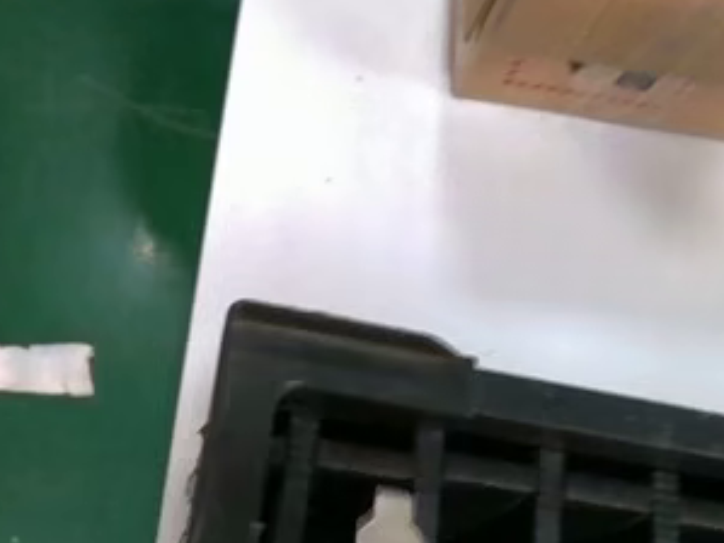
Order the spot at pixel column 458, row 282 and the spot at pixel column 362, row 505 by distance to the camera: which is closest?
the spot at pixel column 362, row 505
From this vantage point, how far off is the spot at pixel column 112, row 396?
approximately 108.2 centimetres
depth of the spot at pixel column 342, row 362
approximately 26.5 centimetres
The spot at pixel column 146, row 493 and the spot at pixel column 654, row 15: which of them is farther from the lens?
the spot at pixel column 146, row 493
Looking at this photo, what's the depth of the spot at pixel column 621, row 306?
approximately 47.9 centimetres
